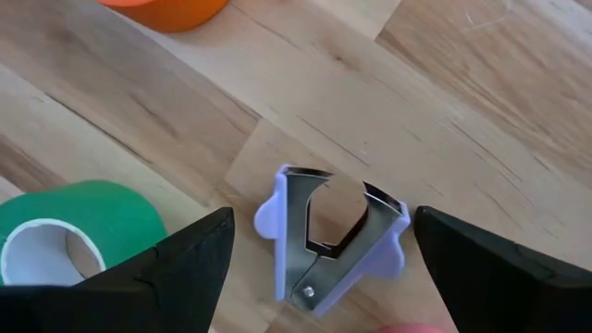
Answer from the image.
Pointing the fingers straight at the lilac staple remover @ (x=298, y=242) calls for a shift of 1 cm to the left and 0 cm down.
From the end effector fingertips to the green tape roll @ (x=75, y=230) it is 9 cm.
